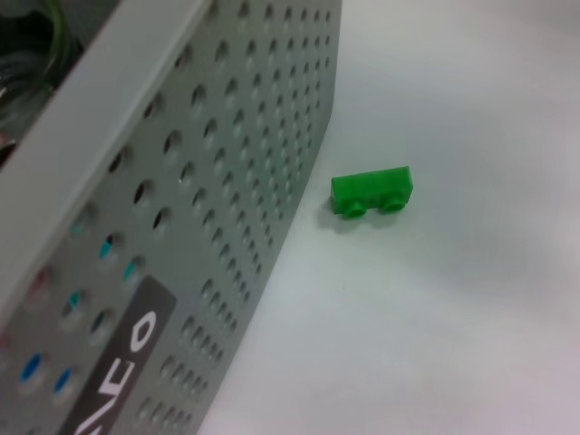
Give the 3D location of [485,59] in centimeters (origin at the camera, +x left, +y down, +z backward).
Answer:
(-9.3, -7.5, -25.8)

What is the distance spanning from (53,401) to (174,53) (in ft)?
0.187

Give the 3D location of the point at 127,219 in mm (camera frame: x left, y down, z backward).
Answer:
(25, 0, -88)

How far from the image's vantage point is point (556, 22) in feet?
0.867

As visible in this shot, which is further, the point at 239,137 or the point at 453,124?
the point at 453,124

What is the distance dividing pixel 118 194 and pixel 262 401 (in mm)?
139

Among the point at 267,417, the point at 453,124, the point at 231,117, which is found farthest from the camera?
the point at 453,124

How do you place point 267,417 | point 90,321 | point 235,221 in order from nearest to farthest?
point 90,321 → point 235,221 → point 267,417

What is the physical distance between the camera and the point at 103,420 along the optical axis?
0.107 metres

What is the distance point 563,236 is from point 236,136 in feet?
0.517

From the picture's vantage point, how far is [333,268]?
22.1 cm

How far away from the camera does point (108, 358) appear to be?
99 millimetres

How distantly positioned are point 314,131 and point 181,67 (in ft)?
0.390

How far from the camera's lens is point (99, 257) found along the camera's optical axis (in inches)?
3.31

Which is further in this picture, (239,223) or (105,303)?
(239,223)

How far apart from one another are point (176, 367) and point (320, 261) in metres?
0.097

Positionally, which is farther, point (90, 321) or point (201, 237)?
point (201, 237)

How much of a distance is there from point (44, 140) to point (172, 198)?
1.57 inches

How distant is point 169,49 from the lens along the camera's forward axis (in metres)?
0.068

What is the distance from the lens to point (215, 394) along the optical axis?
0.622ft

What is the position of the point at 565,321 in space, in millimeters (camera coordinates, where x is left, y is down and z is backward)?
(-105, 37, -207)

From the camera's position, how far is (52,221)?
0.192 feet

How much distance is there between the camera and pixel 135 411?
12.1 centimetres
